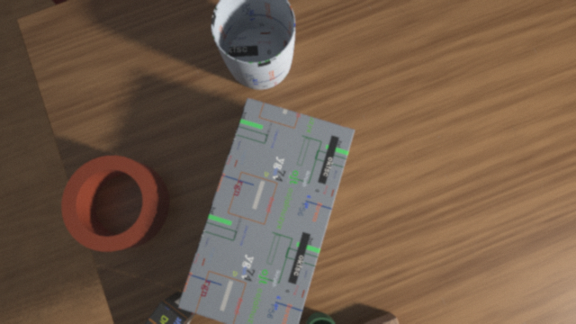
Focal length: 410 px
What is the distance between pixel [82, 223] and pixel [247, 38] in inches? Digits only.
11.9
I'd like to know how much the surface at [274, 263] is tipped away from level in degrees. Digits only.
0
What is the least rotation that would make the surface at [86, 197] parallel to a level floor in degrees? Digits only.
90
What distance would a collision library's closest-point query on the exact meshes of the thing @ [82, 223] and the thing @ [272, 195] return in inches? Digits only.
2.5
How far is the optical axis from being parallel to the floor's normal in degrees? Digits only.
8
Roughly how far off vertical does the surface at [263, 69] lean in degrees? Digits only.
1
